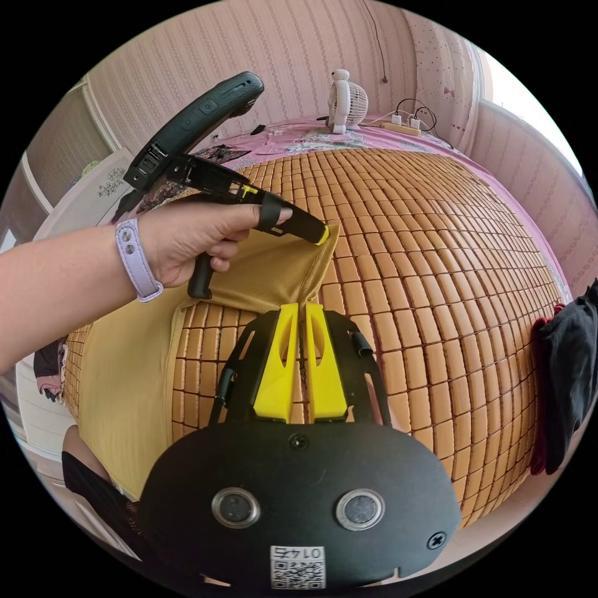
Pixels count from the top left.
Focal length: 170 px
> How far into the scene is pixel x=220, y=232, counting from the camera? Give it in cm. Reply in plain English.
Measured from the camera, pixel x=220, y=232 is 12.4 cm away.
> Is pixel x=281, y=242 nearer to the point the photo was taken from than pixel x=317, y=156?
Yes.
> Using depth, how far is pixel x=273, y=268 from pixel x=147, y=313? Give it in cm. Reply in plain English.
Measured point to point, pixel x=273, y=268 and pixel x=147, y=313 are 22.8 cm apart.
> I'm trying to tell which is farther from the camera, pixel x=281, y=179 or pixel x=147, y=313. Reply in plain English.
Of the pair pixel x=281, y=179 and pixel x=147, y=313, the one farther out is pixel x=281, y=179.
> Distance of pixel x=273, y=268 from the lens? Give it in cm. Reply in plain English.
Pixel x=273, y=268 is at a depth of 20.3 cm.
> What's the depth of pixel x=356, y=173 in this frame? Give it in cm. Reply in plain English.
Measured from the camera, pixel x=356, y=173 is 30.0 cm away.
